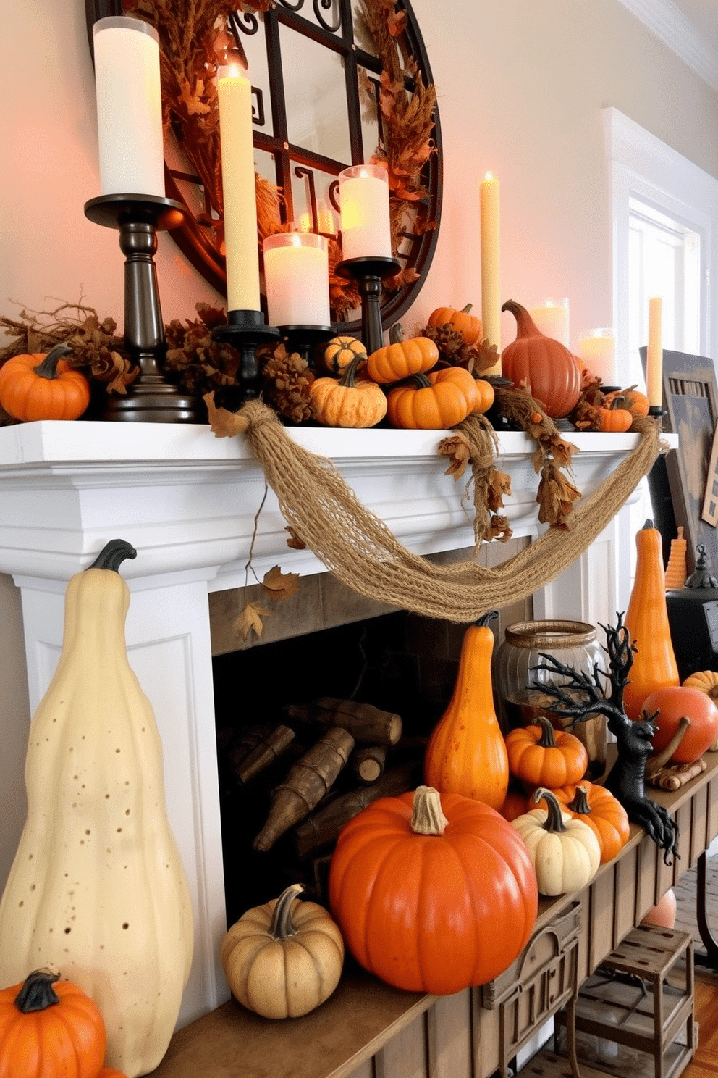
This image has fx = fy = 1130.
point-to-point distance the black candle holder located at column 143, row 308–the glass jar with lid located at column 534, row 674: 0.98 m
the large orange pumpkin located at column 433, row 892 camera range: 1.30 m
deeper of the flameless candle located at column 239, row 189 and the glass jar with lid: the glass jar with lid
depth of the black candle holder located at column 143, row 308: 1.17 m
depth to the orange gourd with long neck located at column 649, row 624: 2.04 m
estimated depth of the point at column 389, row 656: 2.03 m
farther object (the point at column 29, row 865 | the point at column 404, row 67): the point at column 404, row 67
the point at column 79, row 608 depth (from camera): 1.10 m
